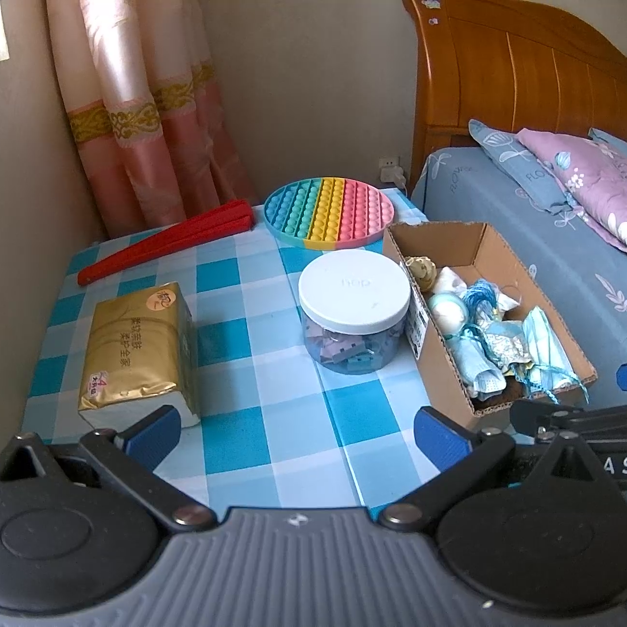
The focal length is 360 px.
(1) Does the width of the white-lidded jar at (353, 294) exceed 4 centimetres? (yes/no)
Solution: yes
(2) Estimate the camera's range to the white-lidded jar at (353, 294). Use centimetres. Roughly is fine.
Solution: Close to 30 centimetres.
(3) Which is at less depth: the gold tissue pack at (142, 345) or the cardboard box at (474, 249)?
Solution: the gold tissue pack
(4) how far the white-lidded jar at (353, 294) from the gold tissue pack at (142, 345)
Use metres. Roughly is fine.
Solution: Roughly 0.19 metres.
